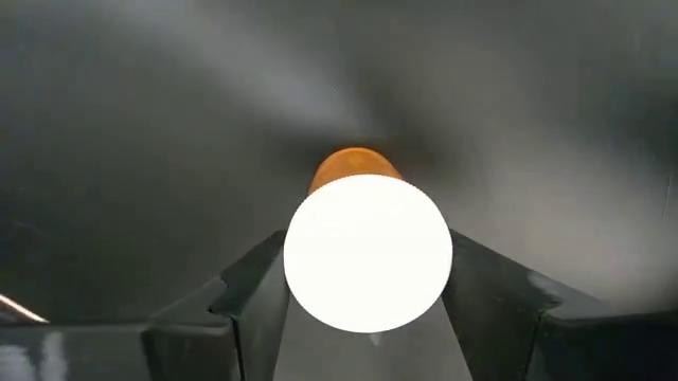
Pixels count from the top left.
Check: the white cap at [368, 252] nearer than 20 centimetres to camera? yes
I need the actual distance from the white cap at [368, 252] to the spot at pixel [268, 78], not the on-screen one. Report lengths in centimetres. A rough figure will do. about 12 centimetres
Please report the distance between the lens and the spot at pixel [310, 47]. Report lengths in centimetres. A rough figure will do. about 17 centimetres
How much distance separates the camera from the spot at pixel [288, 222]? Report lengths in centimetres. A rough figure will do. about 19 centimetres
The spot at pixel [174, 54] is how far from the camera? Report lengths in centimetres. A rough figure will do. about 18 centimetres
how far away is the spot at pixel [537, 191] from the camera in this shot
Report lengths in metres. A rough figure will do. about 0.17 metres
